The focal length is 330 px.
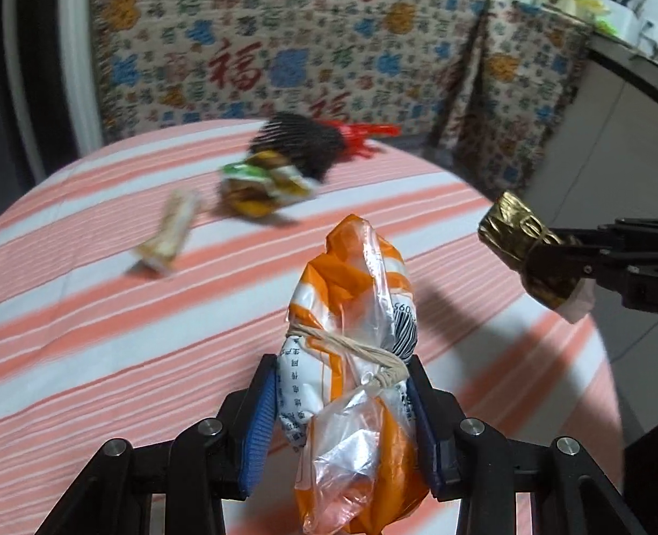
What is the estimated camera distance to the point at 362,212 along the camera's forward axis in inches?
12.55

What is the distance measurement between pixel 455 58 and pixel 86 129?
0.937m

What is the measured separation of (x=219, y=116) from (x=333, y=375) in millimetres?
722

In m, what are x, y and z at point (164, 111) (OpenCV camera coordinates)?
(-0.354, -0.336, 0.596)

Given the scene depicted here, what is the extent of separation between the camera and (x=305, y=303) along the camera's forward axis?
4.55 inches

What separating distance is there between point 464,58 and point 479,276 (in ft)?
2.701

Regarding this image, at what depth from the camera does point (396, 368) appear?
102 mm

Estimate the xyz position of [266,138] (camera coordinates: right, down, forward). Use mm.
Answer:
(-67, -136, 330)

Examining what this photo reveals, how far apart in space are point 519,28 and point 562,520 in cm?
102.7

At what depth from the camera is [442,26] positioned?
674 mm

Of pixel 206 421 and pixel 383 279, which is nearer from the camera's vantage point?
pixel 206 421

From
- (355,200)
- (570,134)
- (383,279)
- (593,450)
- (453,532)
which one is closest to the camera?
(383,279)

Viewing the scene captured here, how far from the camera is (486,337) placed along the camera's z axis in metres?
0.237

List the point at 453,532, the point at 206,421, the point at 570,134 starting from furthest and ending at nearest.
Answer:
the point at 570,134 → the point at 453,532 → the point at 206,421

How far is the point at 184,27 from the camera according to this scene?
0.482 m

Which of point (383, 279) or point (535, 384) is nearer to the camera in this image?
point (383, 279)

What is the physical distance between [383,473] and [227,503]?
108 millimetres

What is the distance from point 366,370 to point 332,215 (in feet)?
0.724

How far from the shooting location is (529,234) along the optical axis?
164mm

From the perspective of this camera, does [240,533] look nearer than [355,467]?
No

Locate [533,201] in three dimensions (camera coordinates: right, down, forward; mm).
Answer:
(578, -193, 808)

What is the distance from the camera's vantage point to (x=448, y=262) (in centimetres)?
29.0

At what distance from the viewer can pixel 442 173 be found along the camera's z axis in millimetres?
412
